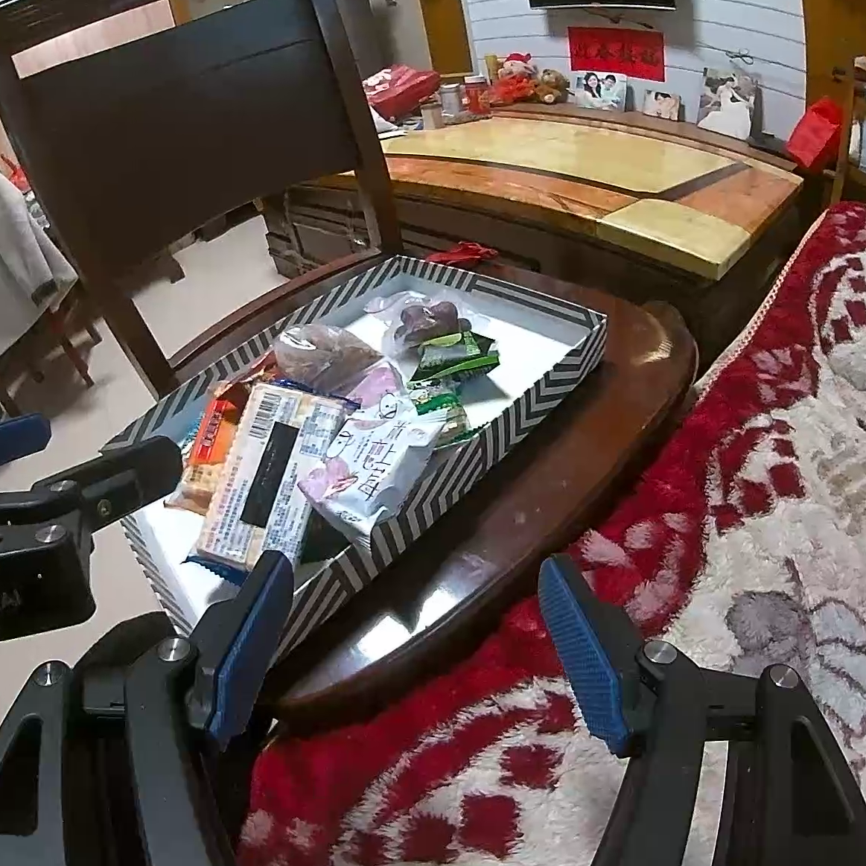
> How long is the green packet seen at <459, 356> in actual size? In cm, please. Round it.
Best guess, 5 cm.
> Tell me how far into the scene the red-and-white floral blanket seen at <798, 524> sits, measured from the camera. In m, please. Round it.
Depth: 0.21 m.
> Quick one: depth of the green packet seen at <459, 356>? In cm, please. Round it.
It's 31 cm away.
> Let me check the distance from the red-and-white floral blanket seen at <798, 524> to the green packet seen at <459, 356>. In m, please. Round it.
Best guess: 0.26 m.
